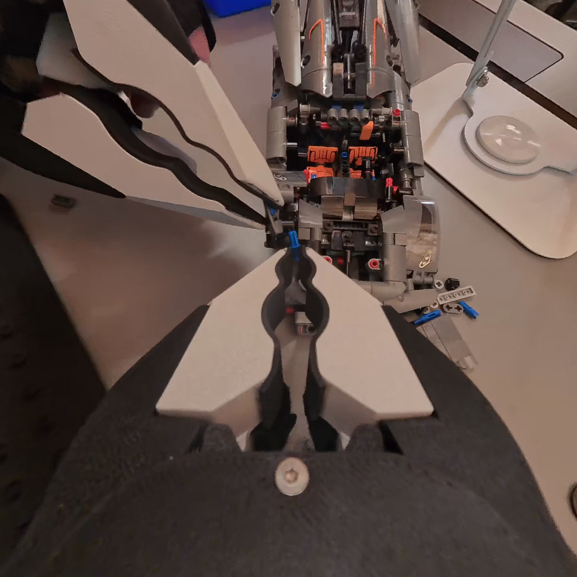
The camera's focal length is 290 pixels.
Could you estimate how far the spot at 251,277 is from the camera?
10.8 cm
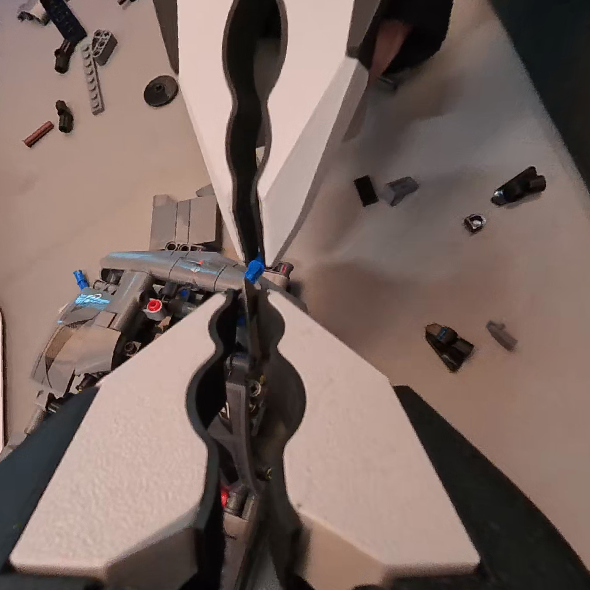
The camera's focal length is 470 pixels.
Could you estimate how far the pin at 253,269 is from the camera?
16.0 cm
